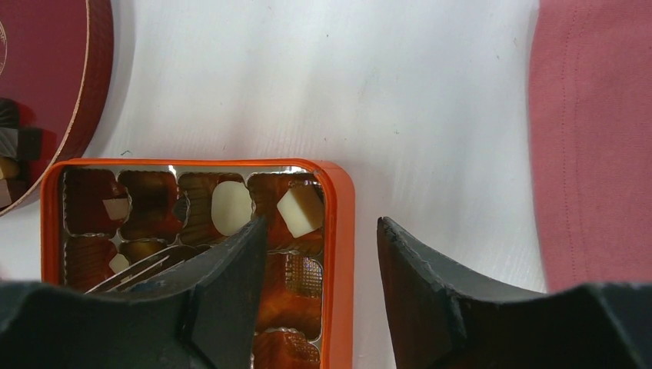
Query: To keep a napkin apart from the red plate at 55,32, which side of the photo, right or left, should it be placed on?
Result: right
Query: If the red plate at 55,32 were pushed directly away from the centre of the photo, which way would it move in the image, right or left?
Result: left
